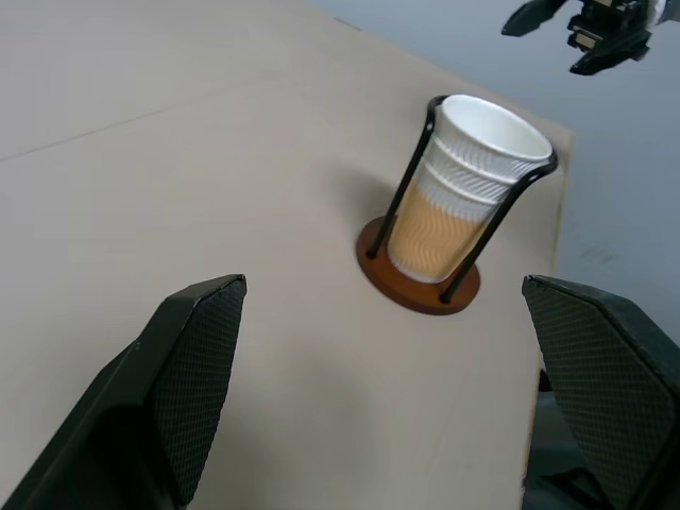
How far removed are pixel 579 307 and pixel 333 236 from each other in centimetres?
27.2

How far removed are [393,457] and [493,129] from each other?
21.8cm

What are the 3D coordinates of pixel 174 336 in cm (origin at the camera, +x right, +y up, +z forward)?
(-2.6, -1.3, 6.7)

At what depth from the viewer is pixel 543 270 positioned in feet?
1.262

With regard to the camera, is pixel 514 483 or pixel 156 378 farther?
pixel 514 483

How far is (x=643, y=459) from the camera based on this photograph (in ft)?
0.205

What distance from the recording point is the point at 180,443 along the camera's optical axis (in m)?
0.066

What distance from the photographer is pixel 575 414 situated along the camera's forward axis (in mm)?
80

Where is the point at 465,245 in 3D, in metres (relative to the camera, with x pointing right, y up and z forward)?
(0.086, 0.007, 0.287)

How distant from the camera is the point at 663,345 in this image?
0.066 m

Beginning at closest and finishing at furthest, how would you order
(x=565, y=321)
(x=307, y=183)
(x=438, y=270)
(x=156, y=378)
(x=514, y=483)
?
(x=156, y=378)
(x=565, y=321)
(x=514, y=483)
(x=438, y=270)
(x=307, y=183)

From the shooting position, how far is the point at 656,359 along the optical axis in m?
0.062

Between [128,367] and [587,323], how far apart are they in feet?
0.258

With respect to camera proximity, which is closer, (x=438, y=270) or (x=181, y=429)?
(x=181, y=429)

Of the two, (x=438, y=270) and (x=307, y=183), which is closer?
(x=438, y=270)

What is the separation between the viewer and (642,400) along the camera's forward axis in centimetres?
6.3

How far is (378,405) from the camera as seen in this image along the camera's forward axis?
243mm

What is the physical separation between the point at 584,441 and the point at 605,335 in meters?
0.022

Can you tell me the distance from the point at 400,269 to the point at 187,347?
0.255 m

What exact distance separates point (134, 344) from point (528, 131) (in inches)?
11.15

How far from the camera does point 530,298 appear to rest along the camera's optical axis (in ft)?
0.330

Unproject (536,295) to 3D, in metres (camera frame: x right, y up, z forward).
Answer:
(0.046, -0.009, 0.098)

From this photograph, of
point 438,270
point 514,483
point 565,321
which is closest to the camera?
point 565,321
